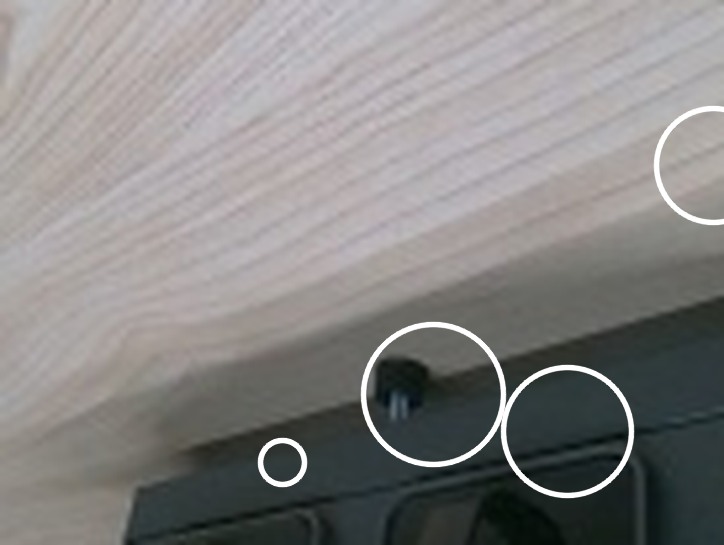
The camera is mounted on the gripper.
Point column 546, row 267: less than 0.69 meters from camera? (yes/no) yes
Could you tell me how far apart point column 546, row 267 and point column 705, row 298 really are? ~0.041 meters
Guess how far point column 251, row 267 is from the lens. ~0.309 meters
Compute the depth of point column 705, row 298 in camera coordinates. ~0.285 meters
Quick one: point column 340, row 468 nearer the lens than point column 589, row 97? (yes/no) no
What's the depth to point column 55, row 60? ~0.246 meters
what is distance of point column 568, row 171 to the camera ~0.249 meters
